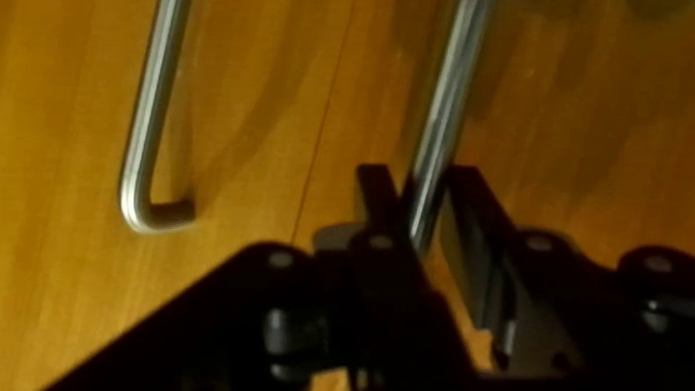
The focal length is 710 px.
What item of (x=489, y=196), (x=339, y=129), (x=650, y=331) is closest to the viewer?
(x=650, y=331)

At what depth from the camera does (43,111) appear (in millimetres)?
265

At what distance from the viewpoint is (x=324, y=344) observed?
12.5 cm

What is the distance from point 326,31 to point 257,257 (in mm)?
109

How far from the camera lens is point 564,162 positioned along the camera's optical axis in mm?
184

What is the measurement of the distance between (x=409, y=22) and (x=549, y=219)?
0.216 feet

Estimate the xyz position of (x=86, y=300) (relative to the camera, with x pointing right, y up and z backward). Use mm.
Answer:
(-96, -39, -258)

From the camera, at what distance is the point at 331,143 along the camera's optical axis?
212 millimetres

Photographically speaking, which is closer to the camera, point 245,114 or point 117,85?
point 245,114

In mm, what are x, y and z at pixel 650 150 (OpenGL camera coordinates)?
(72, 11, -176)

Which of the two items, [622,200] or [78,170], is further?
[78,170]

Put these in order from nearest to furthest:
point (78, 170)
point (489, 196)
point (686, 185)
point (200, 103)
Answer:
1. point (489, 196)
2. point (686, 185)
3. point (200, 103)
4. point (78, 170)

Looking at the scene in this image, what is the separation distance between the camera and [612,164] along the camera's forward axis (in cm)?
17.9

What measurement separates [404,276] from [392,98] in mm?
95

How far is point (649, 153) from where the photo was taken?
0.176m

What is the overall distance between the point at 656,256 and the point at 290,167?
0.386ft

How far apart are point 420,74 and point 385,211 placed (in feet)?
0.219

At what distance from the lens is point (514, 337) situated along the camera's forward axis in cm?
12.8

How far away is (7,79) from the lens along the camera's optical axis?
0.273m

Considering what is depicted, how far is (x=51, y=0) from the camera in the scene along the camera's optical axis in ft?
0.857

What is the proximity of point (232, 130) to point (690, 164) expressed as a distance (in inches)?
5.14

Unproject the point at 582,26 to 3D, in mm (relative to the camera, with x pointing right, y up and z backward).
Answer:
(59, 43, -181)

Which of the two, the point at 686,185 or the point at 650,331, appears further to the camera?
the point at 686,185
